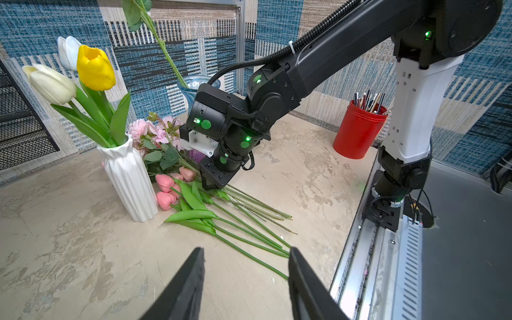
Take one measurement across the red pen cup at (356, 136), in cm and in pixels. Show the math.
Physical span ≈ 15.1 cm
Opposite edges: (348, 157), (367, 111)
Span in pixels = √((367 − 348)² + (157 − 111)²) = 50 px
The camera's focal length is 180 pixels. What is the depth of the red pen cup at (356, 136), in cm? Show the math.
Depth = focal length × physical span ÷ span in pixels = 180 × 15.1 ÷ 50 = 54.4 cm
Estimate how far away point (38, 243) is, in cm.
34.7
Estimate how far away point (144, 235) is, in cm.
36.9
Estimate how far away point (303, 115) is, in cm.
87.5
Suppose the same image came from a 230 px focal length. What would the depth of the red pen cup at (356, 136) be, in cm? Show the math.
Depth = focal length × physical span ÷ span in pixels = 230 × 15.1 ÷ 50 = 69.5 cm
